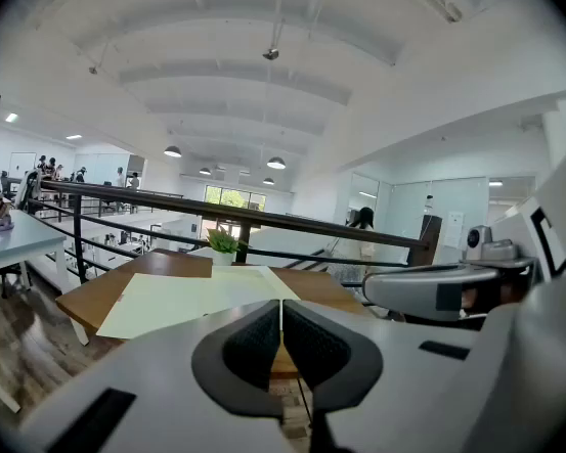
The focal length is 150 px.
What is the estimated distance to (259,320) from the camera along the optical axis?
3.05 inches

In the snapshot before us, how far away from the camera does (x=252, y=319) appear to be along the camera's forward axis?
7.5 cm

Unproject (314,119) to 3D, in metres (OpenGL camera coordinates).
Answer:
(0.844, 2.847, -3.584)

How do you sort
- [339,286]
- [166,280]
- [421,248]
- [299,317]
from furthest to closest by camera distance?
[421,248], [339,286], [166,280], [299,317]

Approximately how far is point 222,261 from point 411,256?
5.004 feet

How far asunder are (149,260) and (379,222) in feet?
16.125

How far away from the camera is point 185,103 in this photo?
3.028 meters

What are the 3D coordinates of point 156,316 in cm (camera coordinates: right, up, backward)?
(-32.2, -23.0, -29.3)

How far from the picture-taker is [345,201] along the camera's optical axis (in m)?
3.751

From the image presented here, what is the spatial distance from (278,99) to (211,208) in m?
3.693

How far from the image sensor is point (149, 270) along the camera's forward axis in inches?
19.52

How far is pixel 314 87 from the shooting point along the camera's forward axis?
2595mm

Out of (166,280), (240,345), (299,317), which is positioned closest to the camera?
(240,345)

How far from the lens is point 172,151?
367.1 centimetres

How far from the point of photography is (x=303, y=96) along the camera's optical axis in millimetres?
2902

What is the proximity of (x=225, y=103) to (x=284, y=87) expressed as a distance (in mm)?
1590

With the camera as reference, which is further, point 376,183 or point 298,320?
point 376,183

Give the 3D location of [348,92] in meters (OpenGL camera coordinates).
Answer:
(1.406, 2.869, -2.558)

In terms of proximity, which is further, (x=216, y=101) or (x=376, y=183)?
(x=376, y=183)

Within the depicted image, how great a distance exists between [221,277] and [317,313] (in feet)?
1.958

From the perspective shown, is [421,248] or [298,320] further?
[421,248]

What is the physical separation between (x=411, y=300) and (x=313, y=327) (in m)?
0.075

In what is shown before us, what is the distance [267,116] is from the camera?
3.651m
